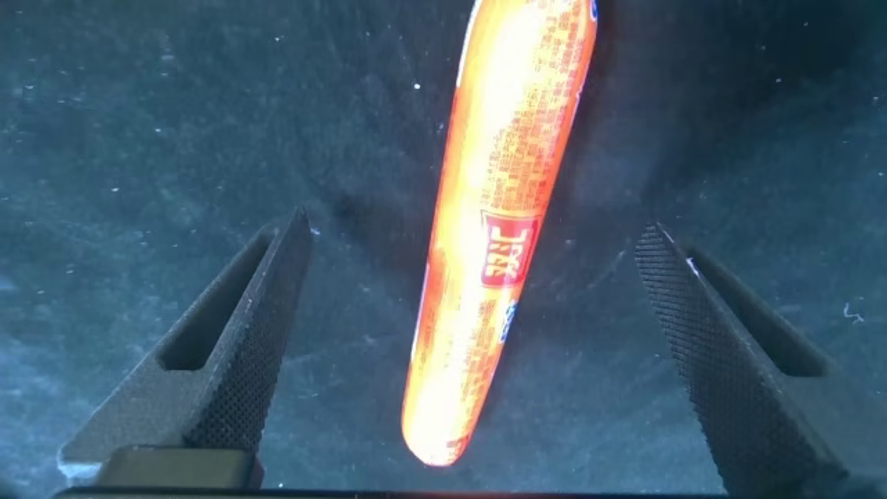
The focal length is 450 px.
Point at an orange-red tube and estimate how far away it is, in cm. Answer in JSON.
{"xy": [531, 35], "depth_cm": 8.9}
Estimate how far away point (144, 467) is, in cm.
6.3
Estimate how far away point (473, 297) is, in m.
0.122
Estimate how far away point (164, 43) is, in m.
0.109
